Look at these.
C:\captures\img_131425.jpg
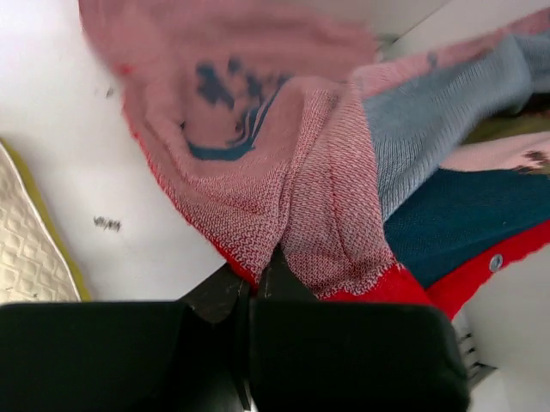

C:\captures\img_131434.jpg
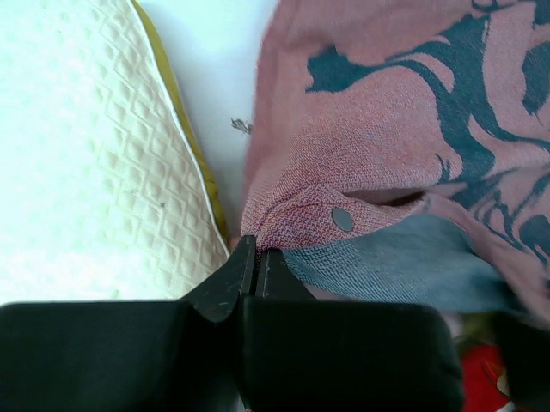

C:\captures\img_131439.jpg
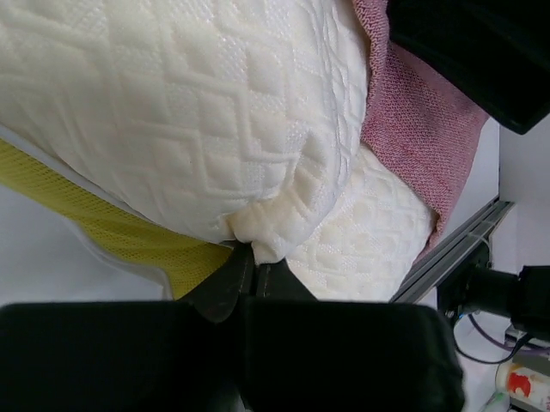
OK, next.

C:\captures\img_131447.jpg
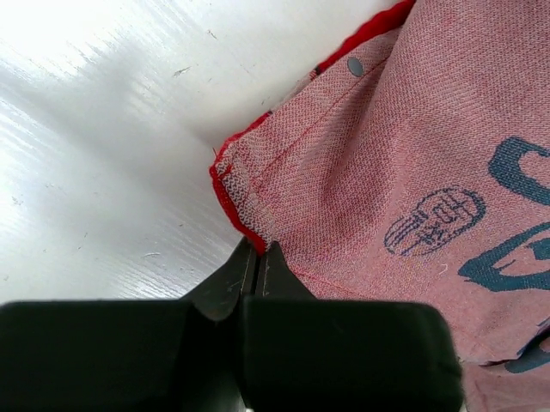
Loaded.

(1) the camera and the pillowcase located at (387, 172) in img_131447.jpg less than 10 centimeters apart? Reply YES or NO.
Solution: NO.
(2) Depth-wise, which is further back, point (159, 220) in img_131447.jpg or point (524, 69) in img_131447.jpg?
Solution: point (159, 220) in img_131447.jpg
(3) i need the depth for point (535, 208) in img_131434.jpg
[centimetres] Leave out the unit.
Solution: 30.8
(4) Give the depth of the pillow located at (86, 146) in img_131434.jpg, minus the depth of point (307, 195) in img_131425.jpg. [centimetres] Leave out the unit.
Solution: 6.6
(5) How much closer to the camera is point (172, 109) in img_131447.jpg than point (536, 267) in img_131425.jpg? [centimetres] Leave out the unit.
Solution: 41.2
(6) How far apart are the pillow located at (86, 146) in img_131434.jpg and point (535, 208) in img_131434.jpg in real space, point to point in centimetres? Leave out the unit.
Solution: 37.2
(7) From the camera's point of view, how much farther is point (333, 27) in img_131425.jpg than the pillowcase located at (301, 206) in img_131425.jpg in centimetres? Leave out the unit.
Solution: 46.4
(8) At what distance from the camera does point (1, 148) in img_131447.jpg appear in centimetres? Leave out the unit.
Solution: 14.9
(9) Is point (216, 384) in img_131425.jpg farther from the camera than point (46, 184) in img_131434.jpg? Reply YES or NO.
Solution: NO.
